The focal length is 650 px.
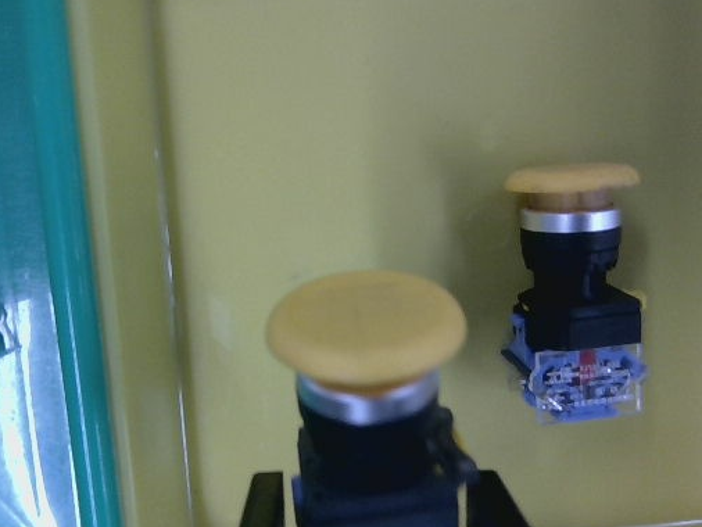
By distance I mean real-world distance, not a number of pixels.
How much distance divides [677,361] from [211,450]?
16.7 centimetres

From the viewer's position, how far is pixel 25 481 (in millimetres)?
213

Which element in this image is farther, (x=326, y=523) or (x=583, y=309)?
(x=583, y=309)

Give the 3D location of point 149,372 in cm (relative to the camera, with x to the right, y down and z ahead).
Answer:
(-6.3, 3.4, 20.0)

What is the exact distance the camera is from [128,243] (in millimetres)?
191

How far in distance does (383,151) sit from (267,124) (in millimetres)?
39

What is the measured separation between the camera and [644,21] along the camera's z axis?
0.702 ft

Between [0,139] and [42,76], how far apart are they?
4.1 cm

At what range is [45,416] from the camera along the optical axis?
0.211 m

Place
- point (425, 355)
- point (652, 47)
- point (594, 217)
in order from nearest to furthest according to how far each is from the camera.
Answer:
point (425, 355), point (594, 217), point (652, 47)

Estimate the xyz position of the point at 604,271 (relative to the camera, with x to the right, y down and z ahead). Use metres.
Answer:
(0.076, 0.002, 0.197)

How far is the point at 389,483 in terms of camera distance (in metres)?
0.131

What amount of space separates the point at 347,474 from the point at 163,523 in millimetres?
105

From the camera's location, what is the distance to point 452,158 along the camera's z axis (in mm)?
215

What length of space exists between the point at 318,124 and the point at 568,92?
0.082 metres

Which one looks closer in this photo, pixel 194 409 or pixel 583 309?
pixel 583 309

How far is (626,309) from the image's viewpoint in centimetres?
19.6

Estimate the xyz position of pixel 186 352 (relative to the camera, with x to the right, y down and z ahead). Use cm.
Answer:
(-5.6, 3.0, 21.6)

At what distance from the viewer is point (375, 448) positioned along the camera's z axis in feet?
0.426

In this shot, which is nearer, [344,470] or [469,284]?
[344,470]

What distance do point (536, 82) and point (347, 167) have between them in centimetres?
6.7

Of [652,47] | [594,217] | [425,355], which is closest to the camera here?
[425,355]

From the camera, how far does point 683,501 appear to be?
23.8cm
